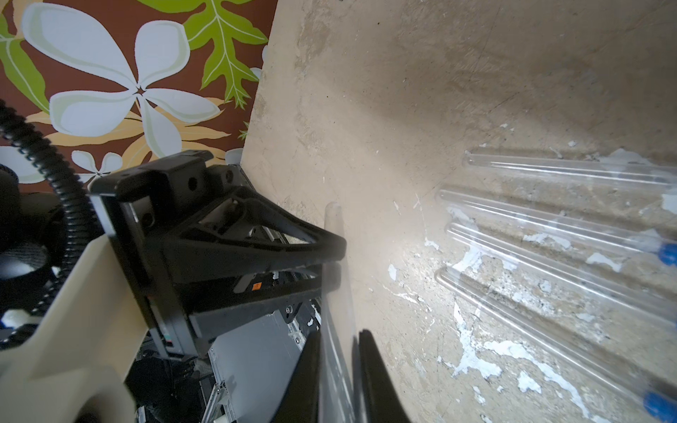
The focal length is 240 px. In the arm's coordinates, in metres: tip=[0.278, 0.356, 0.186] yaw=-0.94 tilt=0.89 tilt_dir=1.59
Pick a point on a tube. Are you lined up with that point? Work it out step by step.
Tube: pixel (525, 325)
Spot straight below the gripper: (473, 270)
Offset right in the image ≈ 0.038 m
Offset up in the image ≈ -0.036 m
Image right, in the arm's axes = (cos(yaw), sin(yaw)) = (cos(-0.94), sin(-0.94)) = (0.590, -0.808)
Image up, in the arm's axes = (-sin(yaw), cos(yaw)) = (0.808, 0.590)
Move = offset right × image right + offset up × image up = 0.038 × (0.590, -0.808) + (-0.036) × (0.808, 0.590) = (-0.007, -0.052) m
New position = tip + move = (0.278, 0.356) + (-0.007, -0.052) = (0.271, 0.304) m
Length of the move = √((-0.007)² + (-0.052)²) = 0.052 m
Lined up (within 0.02 m)? 0.052 ≥ 0.02, so no
